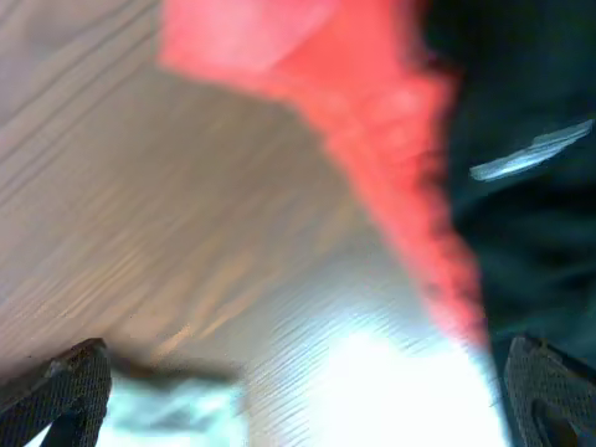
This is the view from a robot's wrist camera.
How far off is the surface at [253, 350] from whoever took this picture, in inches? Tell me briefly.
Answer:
The distance from the camera to the surface at [253, 350] is 12.6 inches.
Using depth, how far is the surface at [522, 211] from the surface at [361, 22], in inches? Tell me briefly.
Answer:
Measured point to point, the surface at [522, 211] and the surface at [361, 22] are 5.8 inches apart.
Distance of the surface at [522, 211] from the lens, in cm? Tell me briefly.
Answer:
The camera sees the surface at [522, 211] at a depth of 23.3 centimeters.
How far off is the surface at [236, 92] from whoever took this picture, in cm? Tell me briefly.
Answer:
Seen from the camera, the surface at [236, 92] lies at a depth of 28.9 centimeters.
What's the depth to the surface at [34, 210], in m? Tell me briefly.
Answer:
The surface at [34, 210] lies at roughly 0.356 meters from the camera.
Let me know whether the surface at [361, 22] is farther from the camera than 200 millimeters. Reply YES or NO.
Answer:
YES
